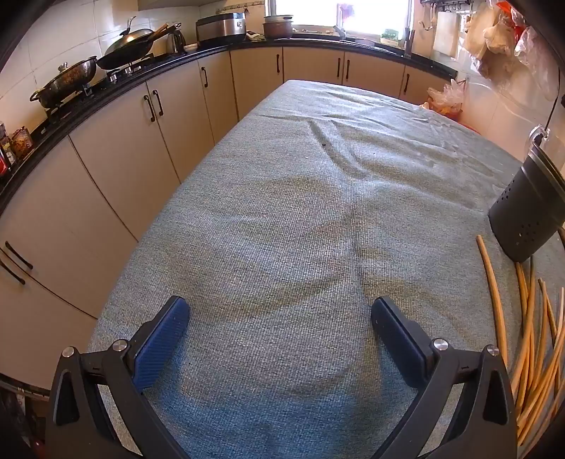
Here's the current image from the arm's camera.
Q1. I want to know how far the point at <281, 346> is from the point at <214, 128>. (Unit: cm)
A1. 135.5

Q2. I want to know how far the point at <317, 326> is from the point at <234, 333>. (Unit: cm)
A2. 4.3

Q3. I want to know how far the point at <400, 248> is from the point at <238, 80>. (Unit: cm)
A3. 151.1

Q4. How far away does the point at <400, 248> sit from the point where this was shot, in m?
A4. 0.131

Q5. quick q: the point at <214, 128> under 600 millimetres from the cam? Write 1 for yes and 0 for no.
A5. 0

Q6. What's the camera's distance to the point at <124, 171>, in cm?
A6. 63.8

